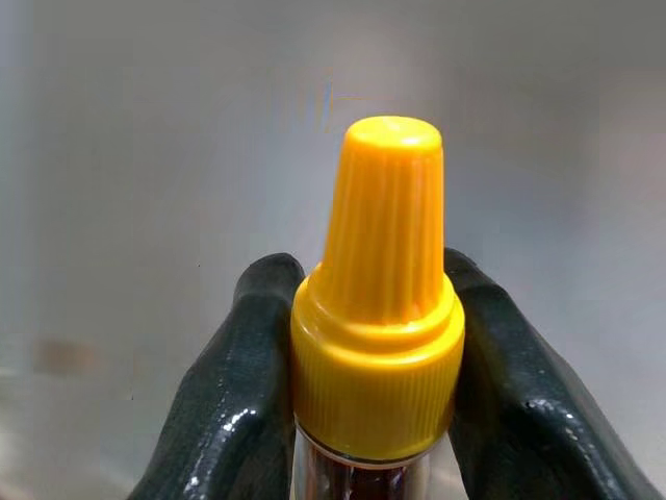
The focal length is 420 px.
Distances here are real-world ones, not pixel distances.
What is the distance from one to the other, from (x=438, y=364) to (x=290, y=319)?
24 millimetres

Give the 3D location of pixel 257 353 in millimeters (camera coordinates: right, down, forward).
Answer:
(-11, 16, 60)

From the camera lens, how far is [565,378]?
0.058m

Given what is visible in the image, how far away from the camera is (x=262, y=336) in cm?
6.3

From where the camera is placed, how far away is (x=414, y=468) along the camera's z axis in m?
0.071

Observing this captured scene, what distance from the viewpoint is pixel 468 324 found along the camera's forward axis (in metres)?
0.067

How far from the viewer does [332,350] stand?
0.061 m

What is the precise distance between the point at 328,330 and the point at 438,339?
0.016 metres

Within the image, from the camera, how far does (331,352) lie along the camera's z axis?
0.200 feet

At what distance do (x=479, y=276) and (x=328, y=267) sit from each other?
0.033 metres

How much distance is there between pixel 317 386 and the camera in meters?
0.064

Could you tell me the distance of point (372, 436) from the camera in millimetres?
65

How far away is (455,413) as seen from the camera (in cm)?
7.0

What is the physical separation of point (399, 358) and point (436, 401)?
11 millimetres

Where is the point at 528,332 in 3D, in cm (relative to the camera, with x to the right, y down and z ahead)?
(2.9, 1.3, 6.3)

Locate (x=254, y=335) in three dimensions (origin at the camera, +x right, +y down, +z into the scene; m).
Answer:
(-0.012, 0.014, 0.063)
